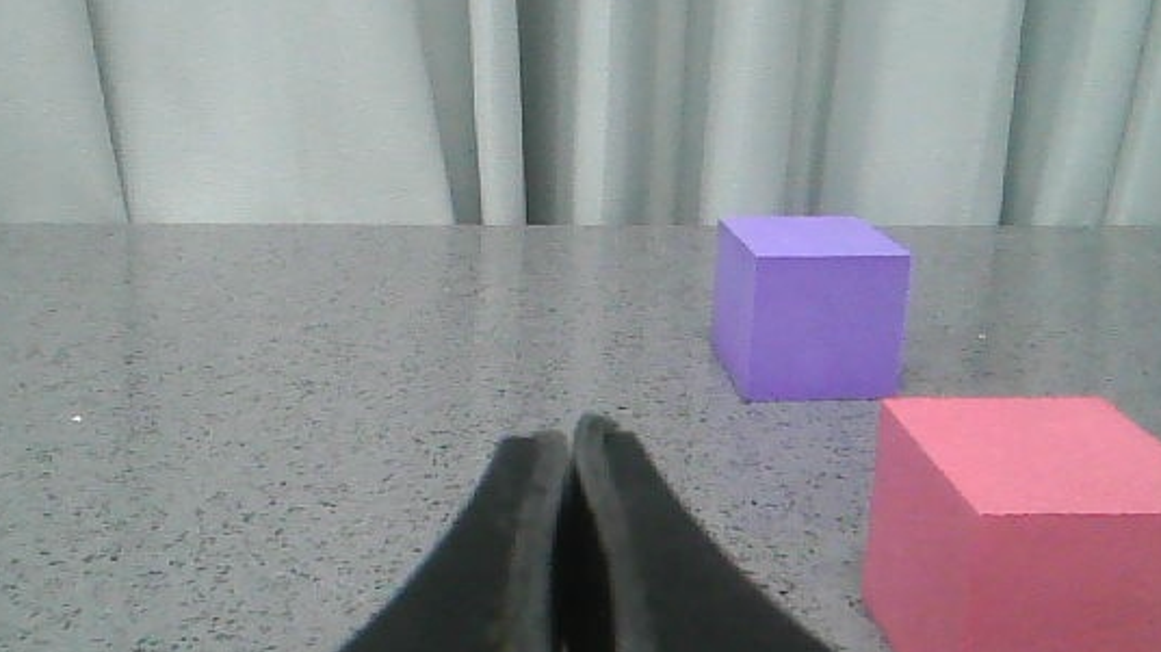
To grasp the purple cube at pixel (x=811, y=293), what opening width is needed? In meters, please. roughly 0.079 meters
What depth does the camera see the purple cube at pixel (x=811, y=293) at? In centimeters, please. roughly 40.6 centimeters
